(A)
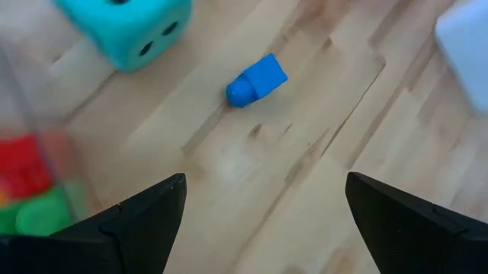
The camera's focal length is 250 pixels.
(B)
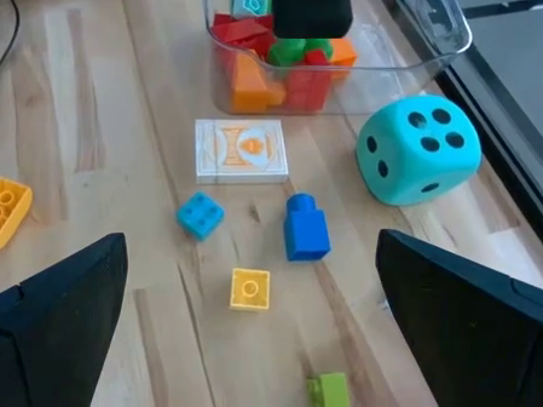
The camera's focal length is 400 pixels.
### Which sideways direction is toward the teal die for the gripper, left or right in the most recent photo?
right

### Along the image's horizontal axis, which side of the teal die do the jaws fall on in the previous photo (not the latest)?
right

